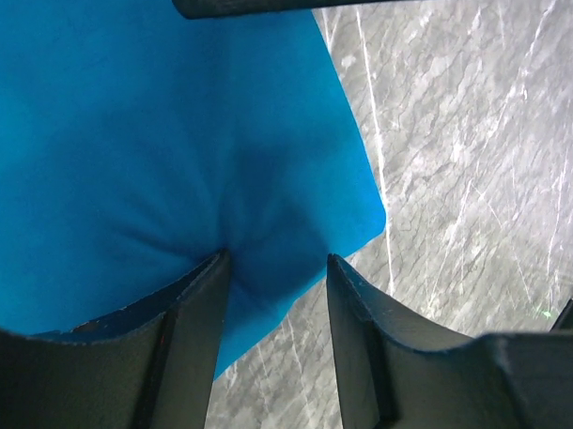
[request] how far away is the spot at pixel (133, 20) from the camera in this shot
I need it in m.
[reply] 0.117
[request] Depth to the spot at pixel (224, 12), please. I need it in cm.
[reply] 8.5
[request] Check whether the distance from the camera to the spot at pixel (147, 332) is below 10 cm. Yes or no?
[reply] yes
